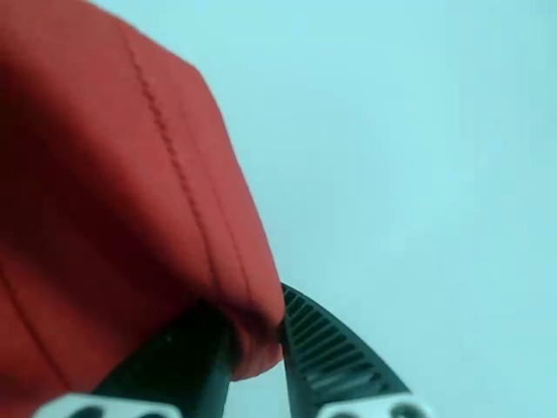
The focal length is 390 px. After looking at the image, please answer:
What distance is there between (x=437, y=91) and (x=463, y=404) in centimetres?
33.7

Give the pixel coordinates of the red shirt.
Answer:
[113,192]

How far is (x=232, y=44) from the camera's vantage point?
398 mm

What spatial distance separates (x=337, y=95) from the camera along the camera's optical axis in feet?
1.331

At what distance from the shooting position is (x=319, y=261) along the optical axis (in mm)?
405

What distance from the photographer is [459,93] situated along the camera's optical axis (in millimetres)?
420

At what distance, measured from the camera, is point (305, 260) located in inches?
15.91

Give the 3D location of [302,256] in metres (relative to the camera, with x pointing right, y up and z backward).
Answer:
(0.017, -0.048, -0.404)

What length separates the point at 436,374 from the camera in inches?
16.60

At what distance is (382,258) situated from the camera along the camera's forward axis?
1.359 feet

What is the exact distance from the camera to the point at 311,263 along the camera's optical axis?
0.405m

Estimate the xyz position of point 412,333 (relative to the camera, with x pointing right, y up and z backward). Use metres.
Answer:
(0.134, -0.132, -0.419)
